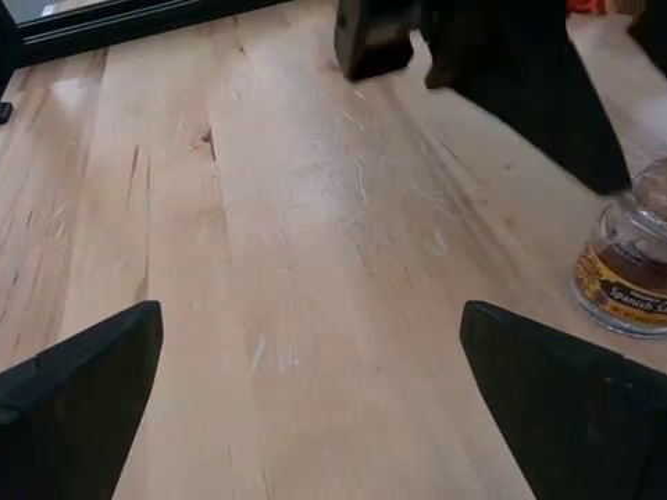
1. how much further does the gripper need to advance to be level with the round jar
Approx. 0.040 metres.
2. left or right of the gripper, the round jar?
right
